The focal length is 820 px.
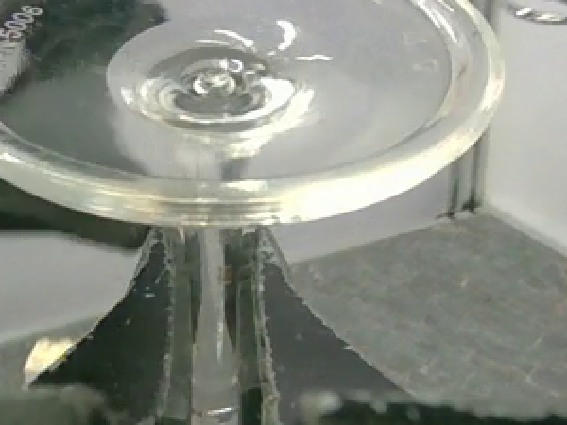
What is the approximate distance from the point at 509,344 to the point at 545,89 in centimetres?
29.5

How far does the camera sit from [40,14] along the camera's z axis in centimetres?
10.8

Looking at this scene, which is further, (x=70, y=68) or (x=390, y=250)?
(x=390, y=250)

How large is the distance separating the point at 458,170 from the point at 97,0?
2.927 ft

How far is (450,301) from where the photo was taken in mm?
764

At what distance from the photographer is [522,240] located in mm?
868

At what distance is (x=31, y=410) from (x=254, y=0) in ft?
0.292

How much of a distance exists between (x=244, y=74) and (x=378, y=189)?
27 mm

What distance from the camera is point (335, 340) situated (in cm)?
9.4

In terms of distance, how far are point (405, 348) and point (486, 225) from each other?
0.250 m

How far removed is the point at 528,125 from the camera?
2.929 ft

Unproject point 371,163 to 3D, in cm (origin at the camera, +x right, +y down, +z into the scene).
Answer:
(0.9, -0.5, 8.8)

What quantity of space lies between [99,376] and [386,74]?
0.165 feet

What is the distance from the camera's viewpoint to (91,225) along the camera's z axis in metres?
0.191

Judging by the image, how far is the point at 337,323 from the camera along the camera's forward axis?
730 millimetres

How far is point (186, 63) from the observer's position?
0.341 feet

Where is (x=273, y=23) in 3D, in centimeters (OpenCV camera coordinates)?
(-0.2, -2.6, 11.1)

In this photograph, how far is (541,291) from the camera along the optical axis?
77.8 centimetres

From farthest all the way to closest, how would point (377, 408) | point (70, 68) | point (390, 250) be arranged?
point (390, 250)
point (70, 68)
point (377, 408)

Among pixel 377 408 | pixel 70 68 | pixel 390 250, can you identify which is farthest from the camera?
pixel 390 250

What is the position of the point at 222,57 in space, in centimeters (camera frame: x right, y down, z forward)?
(-0.8, -2.0, 10.5)

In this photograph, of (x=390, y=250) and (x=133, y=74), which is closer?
(x=133, y=74)
